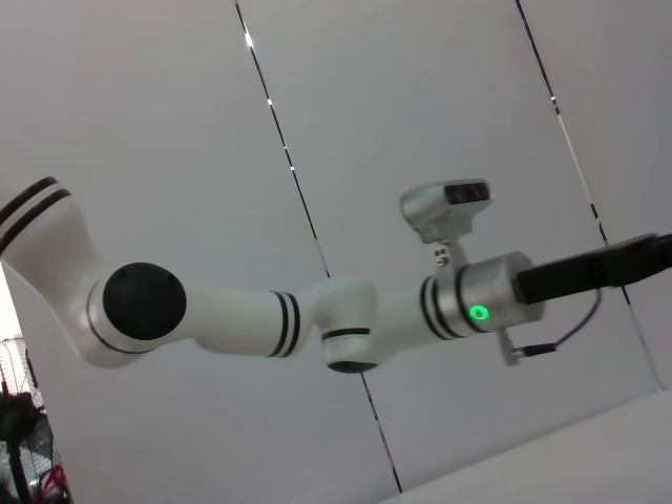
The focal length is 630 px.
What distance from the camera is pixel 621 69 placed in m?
0.793

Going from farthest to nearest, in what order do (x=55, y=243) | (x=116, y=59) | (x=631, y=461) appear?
1. (x=116, y=59)
2. (x=631, y=461)
3. (x=55, y=243)

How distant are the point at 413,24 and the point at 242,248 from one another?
1.329 ft

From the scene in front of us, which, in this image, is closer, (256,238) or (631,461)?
(631,461)

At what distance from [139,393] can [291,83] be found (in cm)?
47.9

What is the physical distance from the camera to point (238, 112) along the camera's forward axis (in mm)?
902

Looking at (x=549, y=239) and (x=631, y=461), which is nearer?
(x=631, y=461)

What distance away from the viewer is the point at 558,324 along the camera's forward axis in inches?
36.11

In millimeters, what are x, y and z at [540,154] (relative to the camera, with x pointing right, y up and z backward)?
(284, 142, -922)

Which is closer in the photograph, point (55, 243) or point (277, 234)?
point (55, 243)

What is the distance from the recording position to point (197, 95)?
2.947ft

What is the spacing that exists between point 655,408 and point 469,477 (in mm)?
262

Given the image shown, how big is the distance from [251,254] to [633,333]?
55.7 cm

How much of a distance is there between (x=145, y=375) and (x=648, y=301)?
2.293 feet

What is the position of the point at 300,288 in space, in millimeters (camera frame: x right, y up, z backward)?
(-59, -49, -890)

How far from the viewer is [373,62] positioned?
918 millimetres

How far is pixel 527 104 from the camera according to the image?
92.3 cm

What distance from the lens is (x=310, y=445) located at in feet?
2.884

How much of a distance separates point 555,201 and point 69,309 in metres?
0.689

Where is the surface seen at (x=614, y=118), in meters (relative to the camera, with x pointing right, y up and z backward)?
(0.350, 0.175, -0.828)

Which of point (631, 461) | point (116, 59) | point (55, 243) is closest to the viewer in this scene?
point (55, 243)

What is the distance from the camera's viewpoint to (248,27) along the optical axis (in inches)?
35.83

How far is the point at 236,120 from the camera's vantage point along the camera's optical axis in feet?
2.955
